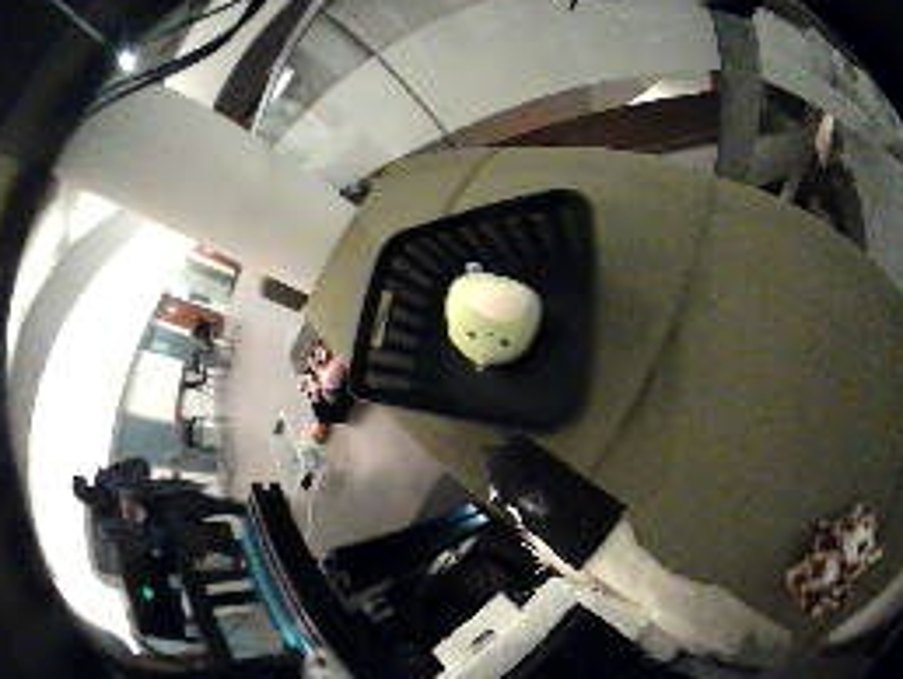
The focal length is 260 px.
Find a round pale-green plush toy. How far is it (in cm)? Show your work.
Pixel: (491, 309)
Opposite edges: (447, 307), (533, 336)
Span in pixels = √((533 - 447)² + (336 - 307)²) = 91 px
Actual span ≈ 12.5 cm
Distance from the camera = focal length × actual span / span in pixels = 260 × 12.5 / 91 = 35.7 cm
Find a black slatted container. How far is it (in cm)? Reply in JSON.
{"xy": [533, 239], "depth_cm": 38.9}
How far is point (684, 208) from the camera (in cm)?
34.4
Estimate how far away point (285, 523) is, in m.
0.259
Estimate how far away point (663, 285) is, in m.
0.344
